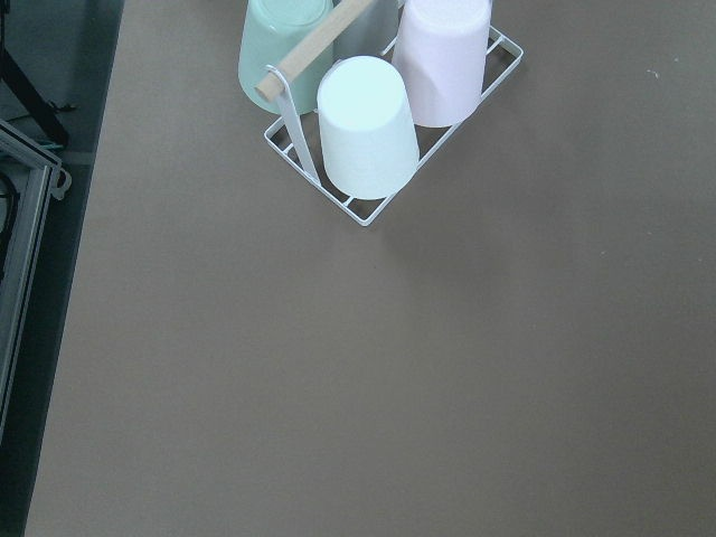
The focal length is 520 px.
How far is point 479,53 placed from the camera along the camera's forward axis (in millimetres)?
368

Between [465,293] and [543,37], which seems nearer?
[465,293]

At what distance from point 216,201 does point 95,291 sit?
0.454 feet

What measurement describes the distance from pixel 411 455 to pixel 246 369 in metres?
0.160

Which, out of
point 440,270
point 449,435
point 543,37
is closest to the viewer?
point 449,435

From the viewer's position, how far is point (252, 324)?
46.7cm

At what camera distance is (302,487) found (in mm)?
436

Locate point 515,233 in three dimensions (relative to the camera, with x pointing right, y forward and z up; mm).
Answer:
(141, 470, 35)

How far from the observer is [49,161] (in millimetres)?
1314

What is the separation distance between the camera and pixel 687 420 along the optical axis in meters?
0.429

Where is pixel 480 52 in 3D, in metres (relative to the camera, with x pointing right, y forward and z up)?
(0.086, 0.368, 0.156)

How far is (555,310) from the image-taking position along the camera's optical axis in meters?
0.454

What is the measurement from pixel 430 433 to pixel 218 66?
1.333 feet

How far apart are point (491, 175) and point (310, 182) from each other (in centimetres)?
16.9

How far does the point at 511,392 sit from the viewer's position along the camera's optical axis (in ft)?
1.451

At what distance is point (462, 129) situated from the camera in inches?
19.44

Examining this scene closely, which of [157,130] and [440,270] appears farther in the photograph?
[157,130]

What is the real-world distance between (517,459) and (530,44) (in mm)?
387

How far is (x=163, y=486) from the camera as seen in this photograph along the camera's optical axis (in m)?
0.443

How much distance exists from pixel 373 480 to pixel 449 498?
64mm

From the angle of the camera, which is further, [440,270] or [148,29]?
[148,29]

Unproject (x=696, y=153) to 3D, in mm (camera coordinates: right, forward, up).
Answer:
(310, 475, 108)

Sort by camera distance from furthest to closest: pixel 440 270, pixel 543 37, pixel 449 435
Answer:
pixel 543 37
pixel 440 270
pixel 449 435
